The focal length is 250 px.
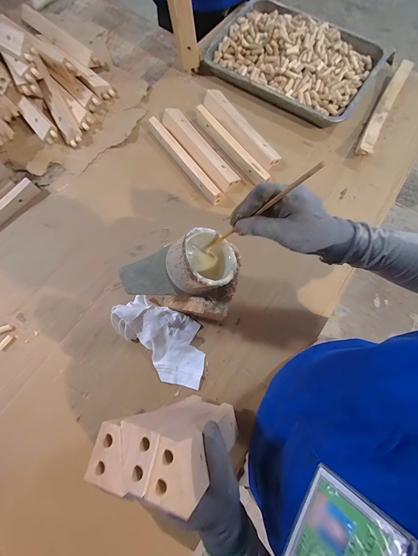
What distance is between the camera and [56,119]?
0.576 meters

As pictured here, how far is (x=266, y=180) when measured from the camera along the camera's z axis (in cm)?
53.1

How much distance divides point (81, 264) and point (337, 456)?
514 mm

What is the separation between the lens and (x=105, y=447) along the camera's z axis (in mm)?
192

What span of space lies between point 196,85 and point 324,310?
64.9cm

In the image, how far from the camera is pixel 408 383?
0.218m

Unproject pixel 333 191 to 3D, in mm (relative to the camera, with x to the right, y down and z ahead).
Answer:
(282, -196, 559)

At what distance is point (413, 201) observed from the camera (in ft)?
4.738

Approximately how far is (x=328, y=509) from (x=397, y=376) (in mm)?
126

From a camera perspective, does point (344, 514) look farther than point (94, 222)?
No

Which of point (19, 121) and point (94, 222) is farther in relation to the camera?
point (19, 121)

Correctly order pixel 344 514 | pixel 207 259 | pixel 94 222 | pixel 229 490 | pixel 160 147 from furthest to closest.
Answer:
pixel 160 147
pixel 94 222
pixel 207 259
pixel 229 490
pixel 344 514

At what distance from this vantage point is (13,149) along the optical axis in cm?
58.5

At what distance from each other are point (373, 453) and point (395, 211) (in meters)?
1.627

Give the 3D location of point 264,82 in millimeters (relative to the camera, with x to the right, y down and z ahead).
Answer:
(133, -468, 592)

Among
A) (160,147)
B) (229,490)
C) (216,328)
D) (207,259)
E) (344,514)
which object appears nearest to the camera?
(344,514)

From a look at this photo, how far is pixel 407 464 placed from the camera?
17.8cm

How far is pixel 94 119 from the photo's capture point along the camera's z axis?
595 millimetres

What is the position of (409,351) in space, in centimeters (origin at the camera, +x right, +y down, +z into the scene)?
(19.4, 7.2, 23.9)

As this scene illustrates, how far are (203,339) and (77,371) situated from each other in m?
0.240

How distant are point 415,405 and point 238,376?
0.292 meters

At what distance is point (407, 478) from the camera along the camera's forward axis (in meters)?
0.174

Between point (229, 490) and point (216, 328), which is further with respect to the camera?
point (216, 328)
